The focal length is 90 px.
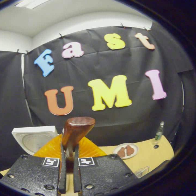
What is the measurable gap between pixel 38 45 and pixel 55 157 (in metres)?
1.414

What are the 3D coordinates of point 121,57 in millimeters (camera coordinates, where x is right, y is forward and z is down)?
(273, 770, -444)

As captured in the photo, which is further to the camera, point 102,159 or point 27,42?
point 27,42

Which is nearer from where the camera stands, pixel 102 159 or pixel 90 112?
pixel 102 159

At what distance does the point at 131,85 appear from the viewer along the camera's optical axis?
29.61 inches

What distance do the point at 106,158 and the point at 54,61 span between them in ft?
3.257

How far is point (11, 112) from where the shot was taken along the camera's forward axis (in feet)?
1.736

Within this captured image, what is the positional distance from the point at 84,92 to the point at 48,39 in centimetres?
101.6

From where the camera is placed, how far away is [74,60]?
30.93 inches

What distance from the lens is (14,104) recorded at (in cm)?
55.6

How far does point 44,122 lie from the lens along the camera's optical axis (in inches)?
30.42

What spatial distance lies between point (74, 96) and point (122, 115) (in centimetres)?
46.9

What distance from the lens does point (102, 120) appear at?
0.753 m

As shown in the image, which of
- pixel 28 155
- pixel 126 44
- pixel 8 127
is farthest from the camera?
pixel 126 44

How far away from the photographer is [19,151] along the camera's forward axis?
0.498m

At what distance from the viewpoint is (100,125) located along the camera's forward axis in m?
0.749

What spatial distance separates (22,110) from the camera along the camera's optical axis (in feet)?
2.153

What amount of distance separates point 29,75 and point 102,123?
1.033 m

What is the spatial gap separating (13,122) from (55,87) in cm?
62.6

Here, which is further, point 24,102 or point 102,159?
point 24,102

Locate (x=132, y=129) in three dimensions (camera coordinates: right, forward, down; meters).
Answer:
(0.347, 0.718, 0.310)

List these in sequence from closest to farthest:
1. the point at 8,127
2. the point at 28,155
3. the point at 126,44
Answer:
the point at 28,155 < the point at 8,127 < the point at 126,44

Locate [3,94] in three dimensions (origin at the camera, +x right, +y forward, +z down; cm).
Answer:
(-93.4, 49.7, -4.8)
